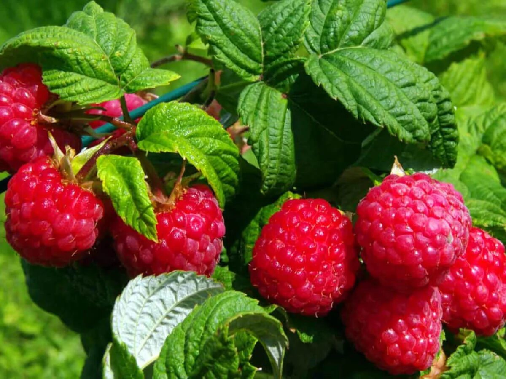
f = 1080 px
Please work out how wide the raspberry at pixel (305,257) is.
0.8 in
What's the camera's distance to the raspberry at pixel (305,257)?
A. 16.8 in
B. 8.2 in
B
